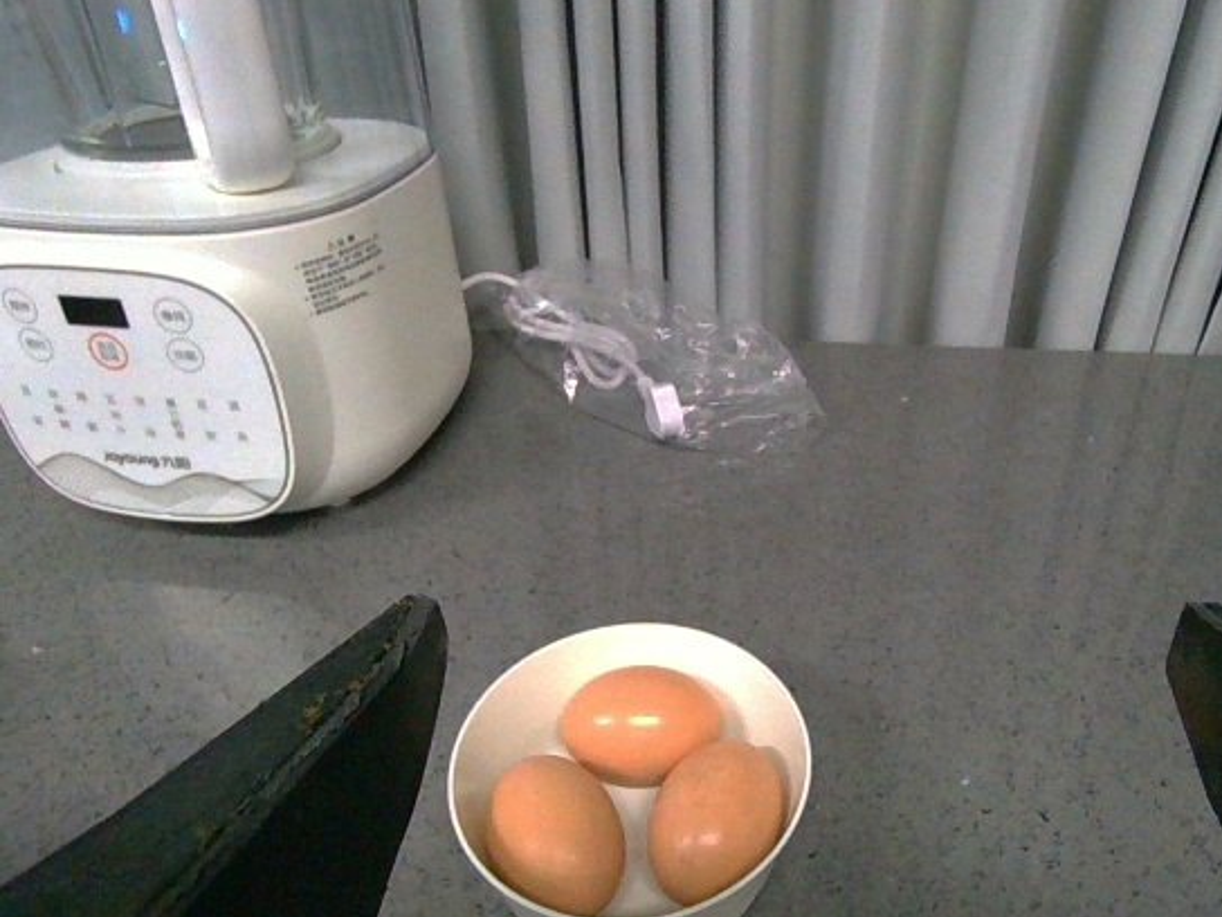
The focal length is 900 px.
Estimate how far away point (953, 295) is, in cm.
68.4
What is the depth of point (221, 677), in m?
0.38
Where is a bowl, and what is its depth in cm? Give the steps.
Location: (511, 727)
Edges: (448, 787), (807, 787)
Size in the image = 807 - 448 = 359 px
Actual size ≈ 11.6 cm
Depth = focal length · actual size / size in the image = 900 · 11.6 / 359 = 29.1 cm
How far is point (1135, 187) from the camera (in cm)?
62.4
